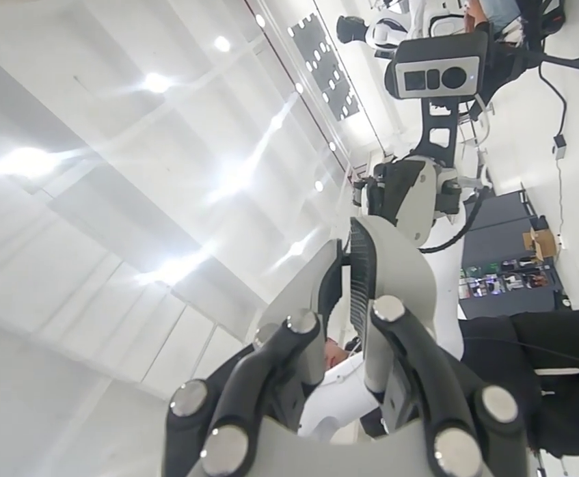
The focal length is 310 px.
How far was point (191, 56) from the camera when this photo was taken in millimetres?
4706

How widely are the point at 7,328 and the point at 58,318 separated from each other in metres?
0.319

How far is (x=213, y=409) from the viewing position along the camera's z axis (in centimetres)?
7.6

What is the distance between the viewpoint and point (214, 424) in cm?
6.7

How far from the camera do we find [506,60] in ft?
5.263

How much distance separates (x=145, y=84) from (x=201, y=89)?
0.764 meters

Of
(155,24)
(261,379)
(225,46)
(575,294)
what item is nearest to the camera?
(261,379)

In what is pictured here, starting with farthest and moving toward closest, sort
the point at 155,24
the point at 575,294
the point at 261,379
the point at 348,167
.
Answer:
the point at 348,167 > the point at 155,24 > the point at 575,294 > the point at 261,379

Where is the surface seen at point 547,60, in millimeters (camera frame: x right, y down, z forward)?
(1533, -1060, 1545)

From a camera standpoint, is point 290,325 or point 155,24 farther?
point 155,24

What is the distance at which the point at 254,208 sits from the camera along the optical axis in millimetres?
5015

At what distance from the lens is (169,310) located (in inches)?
154.18

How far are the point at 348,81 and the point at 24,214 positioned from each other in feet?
18.105

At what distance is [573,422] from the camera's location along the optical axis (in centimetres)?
60.5

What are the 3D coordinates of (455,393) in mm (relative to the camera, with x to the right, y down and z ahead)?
(37, 34, 62)

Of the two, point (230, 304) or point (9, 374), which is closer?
point (9, 374)

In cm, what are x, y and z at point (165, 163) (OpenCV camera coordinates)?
(-148.8, -94.9, 418.3)

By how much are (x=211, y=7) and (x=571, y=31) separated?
5109 millimetres

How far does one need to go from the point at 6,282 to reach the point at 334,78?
19.246 ft

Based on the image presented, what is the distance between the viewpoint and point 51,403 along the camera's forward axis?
3222 mm

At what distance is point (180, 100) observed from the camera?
4.460 meters

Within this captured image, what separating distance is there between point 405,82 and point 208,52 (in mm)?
5581

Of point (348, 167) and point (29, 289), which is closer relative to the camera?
point (29, 289)
